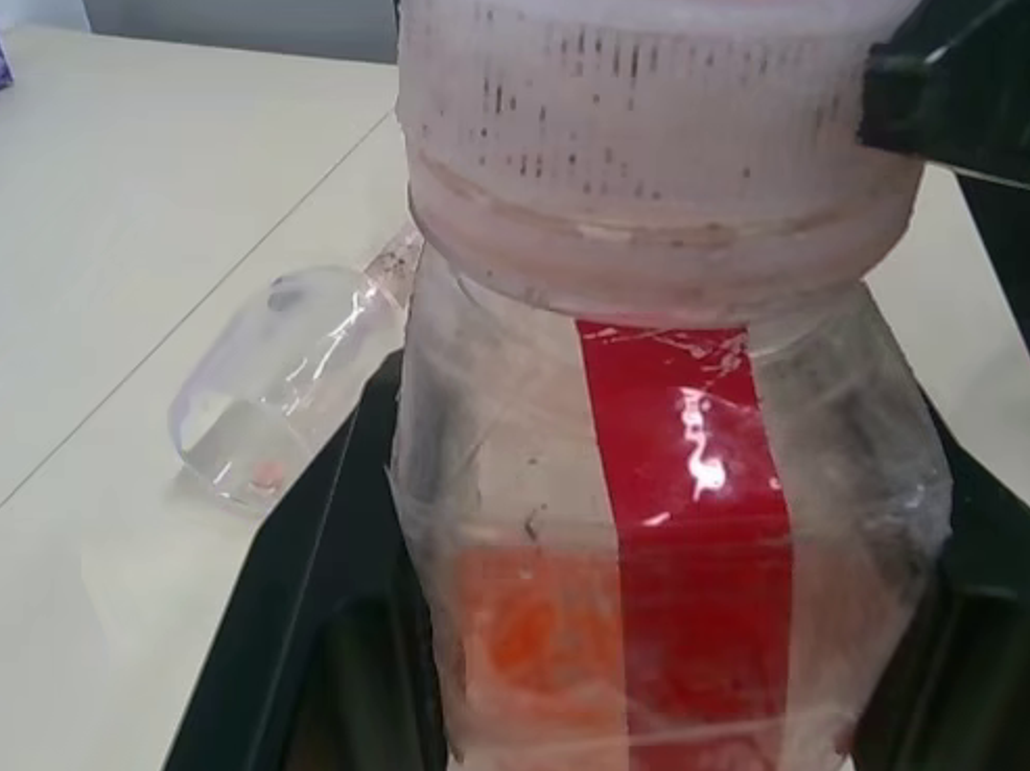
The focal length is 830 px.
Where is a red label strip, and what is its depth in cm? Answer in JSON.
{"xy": [700, 686], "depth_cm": 6.1}
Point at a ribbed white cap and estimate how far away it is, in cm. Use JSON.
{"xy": [629, 126], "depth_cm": 5.4}
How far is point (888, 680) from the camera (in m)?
0.064
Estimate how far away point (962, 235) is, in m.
0.433
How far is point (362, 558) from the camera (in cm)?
6.0
